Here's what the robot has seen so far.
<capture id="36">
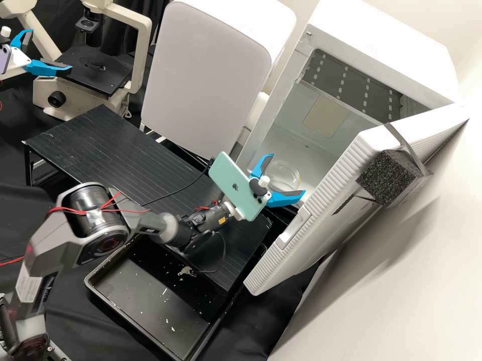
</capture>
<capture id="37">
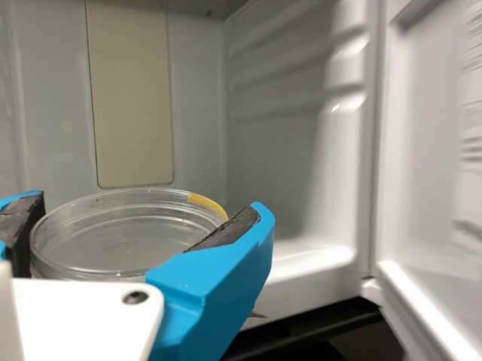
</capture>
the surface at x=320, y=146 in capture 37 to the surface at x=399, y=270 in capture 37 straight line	5.3 inches
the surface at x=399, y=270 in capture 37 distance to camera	9.6 inches
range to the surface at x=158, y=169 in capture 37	18.4 inches
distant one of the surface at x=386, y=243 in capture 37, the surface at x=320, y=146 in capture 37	the surface at x=320, y=146 in capture 37
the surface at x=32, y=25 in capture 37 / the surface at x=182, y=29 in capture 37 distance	7.0 inches
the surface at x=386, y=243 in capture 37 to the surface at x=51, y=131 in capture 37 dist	15.5 inches
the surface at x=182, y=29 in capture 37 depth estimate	18.1 inches
